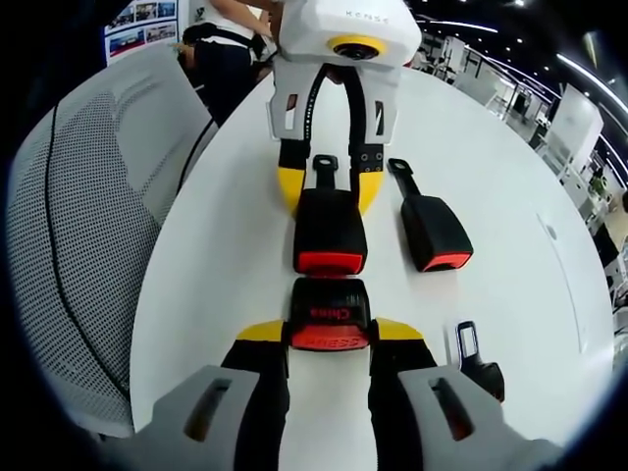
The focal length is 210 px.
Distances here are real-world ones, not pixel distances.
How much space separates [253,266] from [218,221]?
0.064 m

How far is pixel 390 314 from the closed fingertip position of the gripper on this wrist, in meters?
0.052

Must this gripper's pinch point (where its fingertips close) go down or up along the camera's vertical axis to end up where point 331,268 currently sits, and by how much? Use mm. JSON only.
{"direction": "up", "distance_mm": 38}

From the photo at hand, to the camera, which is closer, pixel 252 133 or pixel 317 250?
pixel 317 250

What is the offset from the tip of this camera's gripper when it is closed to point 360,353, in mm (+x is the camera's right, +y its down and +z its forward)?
(24, 21, 1)

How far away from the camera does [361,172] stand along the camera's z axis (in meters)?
0.166

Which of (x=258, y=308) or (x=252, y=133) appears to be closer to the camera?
(x=258, y=308)

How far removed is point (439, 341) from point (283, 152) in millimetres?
195

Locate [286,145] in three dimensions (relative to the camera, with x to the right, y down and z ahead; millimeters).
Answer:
(-26, -68, 148)

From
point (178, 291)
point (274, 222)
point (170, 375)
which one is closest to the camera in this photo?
point (170, 375)

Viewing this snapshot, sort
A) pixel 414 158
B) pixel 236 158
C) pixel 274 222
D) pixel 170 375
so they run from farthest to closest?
pixel 414 158, pixel 236 158, pixel 274 222, pixel 170 375

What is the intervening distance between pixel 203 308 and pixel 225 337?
29mm

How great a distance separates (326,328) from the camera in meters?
0.106

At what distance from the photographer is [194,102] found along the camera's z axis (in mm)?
254

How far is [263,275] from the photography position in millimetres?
156

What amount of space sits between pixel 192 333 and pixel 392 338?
136mm

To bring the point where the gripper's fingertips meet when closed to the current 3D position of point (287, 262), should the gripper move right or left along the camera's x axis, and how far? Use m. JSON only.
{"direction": "left", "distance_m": 0.031}

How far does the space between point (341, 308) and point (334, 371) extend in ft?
0.160

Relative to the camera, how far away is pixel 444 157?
0.295 m

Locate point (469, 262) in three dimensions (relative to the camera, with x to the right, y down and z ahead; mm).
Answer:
(156, 29, 176)

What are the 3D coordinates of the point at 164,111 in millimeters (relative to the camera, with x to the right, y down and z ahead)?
(-238, -188, 207)

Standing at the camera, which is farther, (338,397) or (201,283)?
(201,283)

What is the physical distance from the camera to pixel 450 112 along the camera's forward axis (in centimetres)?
47.1

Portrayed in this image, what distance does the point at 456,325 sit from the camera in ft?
0.450

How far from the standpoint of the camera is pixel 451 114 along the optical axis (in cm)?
45.9

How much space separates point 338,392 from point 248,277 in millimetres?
109

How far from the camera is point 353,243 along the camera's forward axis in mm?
144
